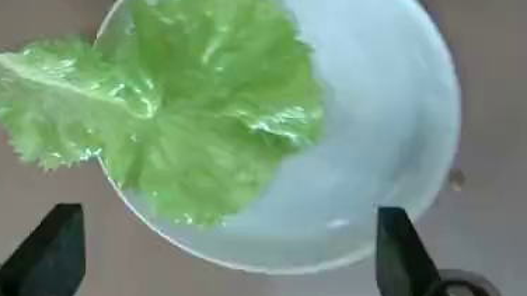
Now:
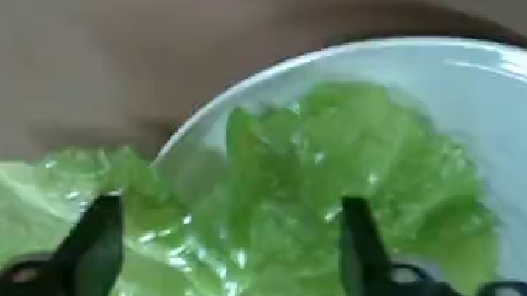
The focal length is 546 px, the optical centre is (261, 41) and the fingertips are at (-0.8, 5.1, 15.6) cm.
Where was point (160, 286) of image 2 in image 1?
[110, 121]
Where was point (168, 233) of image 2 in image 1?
[107, 79]
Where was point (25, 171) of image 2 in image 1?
[14, 58]
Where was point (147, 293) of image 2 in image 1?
[104, 127]
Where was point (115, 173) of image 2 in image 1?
[69, 51]
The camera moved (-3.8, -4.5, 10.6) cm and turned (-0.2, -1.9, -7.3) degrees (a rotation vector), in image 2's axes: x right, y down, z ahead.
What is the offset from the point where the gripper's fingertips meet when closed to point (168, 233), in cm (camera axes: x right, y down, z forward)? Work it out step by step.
Same point in image 1: (107, 79)
Lens distortion: small
Corrected for the turn = (107, 79) rotated by (0.2, 1.9, 7.3) degrees = (123, 58)
Parallax in y = 58 − 233 = -175 px
Pixels from centre = 58 − 41 = 17 px
Depth = (focal length × move down − pixels from centre × move ahead) ÷ parallax = (546 × (-4.5) − 17 × 10.6) ÷ (-175) = (-2457 − 180.2) ÷ (-175) = -2637.2 ÷ (-175) = 15.1 cm
Right of the camera = (x − centre x) × depth ÷ focal length = (168 − 261) × 15.1 ÷ 546 = -2.6 cm
Down from the camera = (y − centre y) × depth ÷ focal length = (233 − 41) × 15.1 ÷ 546 = 5.3 cm
Offset = (right, down, depth) − fingertips = (-2.6, 5.3, 15.1) − (-0.8, 5.1, 15.6) = (-1.8, 0.2, -0.5) cm
Between the fingers? yes
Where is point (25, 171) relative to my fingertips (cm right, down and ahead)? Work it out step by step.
Same point in image 1: (14, 58)
Lens distortion: small
Corrected for the turn = (14, 58) rotated by (0.2, 1.9, 7.3) degrees = (35, 26)
Parallax in y = 26 − 171 = -145 px
Pixels from centre = 26 − 41 = -15 px
Depth = (focal length × move down − pixels from centre × move ahead) ÷ parallax = (546 × (-4.5) − (-15) × 10.6) ÷ (-145) = (-2457 − (-159)) ÷ (-145) = -2298 ÷ (-145) = 15.8 cm
Right of the camera = (x − centre x) × depth ÷ focal length = (25 − 261) × 15.8 ÷ 546 = -6.8 cm
Down from the camera = (y − centre y) × depth ÷ focal length = (171 − 41) × 15.8 ÷ 546 = 3.8 cm
Offset = (right, down, depth) − fingertips = (-6.8, 3.8, 15.8) − (-0.8, 5.1, 15.6) = (-6.0, -1.3, 0.2) cm
Between the fingers? no
